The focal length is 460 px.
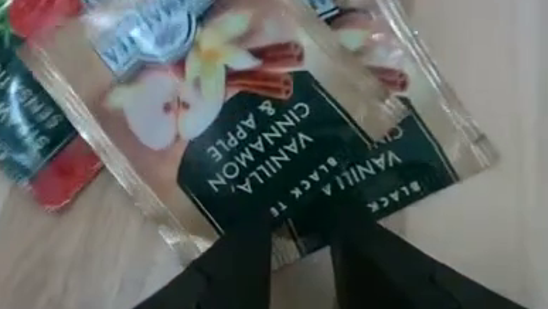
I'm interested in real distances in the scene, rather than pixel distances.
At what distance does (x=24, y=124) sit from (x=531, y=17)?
14.7 centimetres

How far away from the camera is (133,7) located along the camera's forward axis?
0.396ft

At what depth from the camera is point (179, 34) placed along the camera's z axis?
11.9 cm

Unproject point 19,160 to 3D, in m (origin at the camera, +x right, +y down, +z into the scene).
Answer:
(-0.070, 0.002, 0.123)

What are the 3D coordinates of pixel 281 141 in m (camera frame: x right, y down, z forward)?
(0.002, -0.003, 0.116)

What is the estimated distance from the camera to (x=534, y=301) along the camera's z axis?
0.350 ft

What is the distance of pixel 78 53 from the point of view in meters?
0.12

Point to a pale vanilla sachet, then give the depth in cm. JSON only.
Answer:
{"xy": [259, 118], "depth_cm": 11.6}

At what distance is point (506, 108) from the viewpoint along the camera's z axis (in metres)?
0.12

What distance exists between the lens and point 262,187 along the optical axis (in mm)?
115

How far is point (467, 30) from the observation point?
0.437ft

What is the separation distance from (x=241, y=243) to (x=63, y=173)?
6.5 cm

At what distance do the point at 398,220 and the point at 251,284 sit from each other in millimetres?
58

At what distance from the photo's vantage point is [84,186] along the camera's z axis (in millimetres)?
123

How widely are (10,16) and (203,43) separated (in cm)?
6.2
